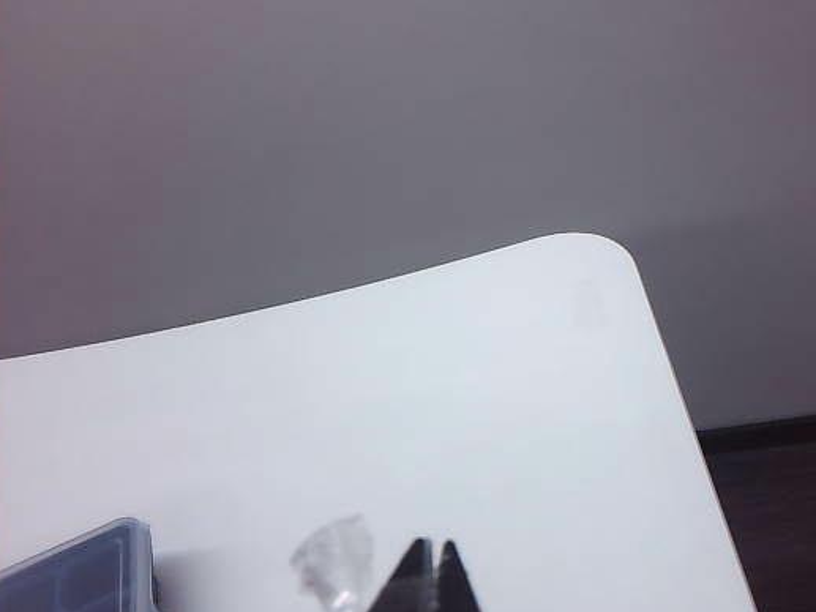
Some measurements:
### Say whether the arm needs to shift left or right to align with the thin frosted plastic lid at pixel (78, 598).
Left.

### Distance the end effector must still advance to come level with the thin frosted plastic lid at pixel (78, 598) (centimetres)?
11.7 centimetres.

